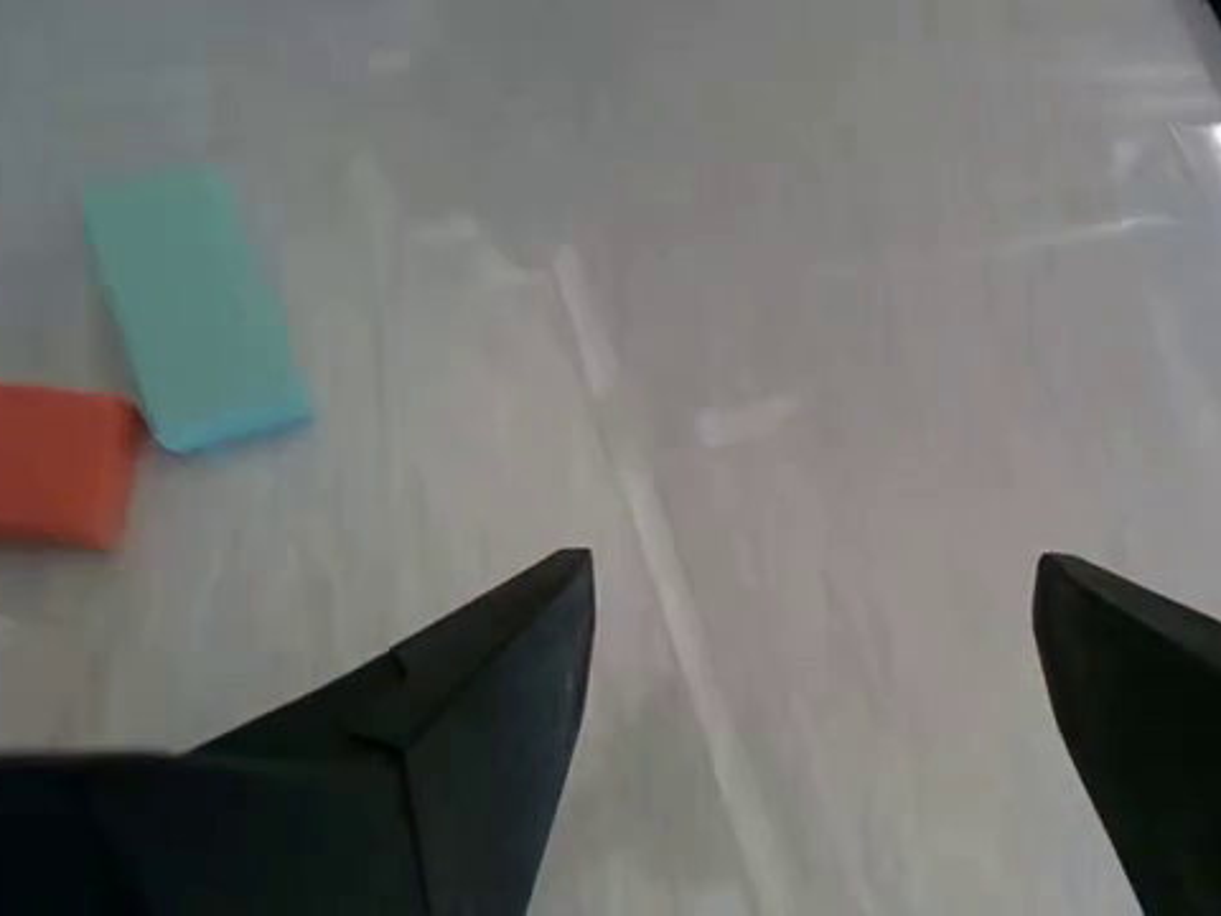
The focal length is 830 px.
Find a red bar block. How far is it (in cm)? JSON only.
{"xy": [31, 446], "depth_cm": 16.3}
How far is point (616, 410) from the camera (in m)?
0.216
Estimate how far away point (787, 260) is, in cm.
24.7
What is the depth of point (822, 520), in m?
0.224
